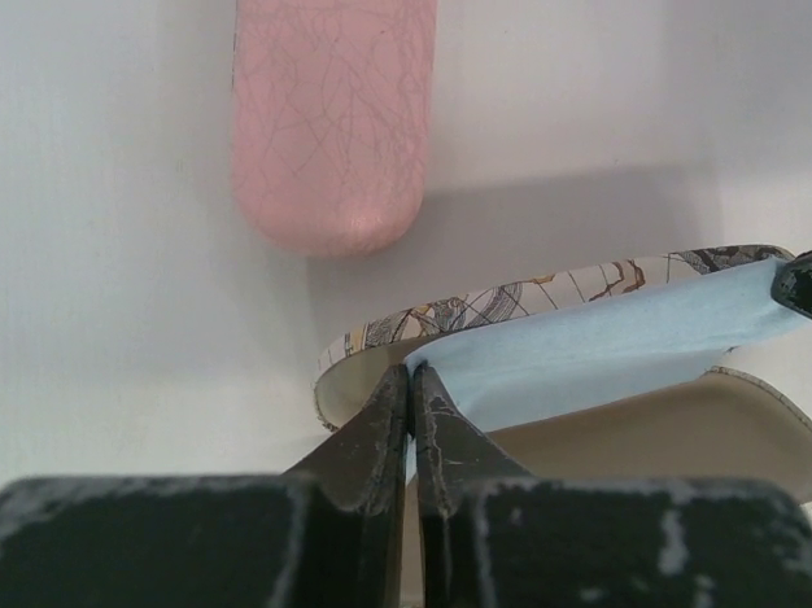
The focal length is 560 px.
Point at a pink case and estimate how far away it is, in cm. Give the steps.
Pixel: (331, 55)
Endpoints: (234, 125), (427, 128)
Size in pixels = √((427 − 234)² + (128 − 125)²) = 193 px
Actual size ≈ 5.8 cm
Depth = focal length × actual size ÷ size in pixels = 560 × 5.8 ÷ 193 = 16.8 cm
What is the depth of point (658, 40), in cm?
21.8
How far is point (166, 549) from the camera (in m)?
0.032
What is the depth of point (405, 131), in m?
0.173
